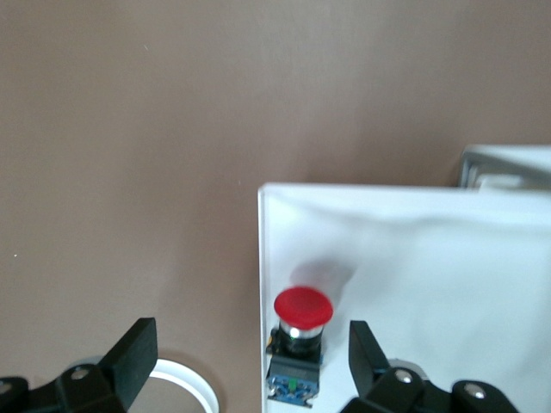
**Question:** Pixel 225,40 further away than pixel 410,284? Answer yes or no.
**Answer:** Yes.

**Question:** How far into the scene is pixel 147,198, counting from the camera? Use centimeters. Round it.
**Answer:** 39

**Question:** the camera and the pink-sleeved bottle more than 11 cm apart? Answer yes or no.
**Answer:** Not in view.

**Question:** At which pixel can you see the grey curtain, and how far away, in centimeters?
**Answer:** Not found.

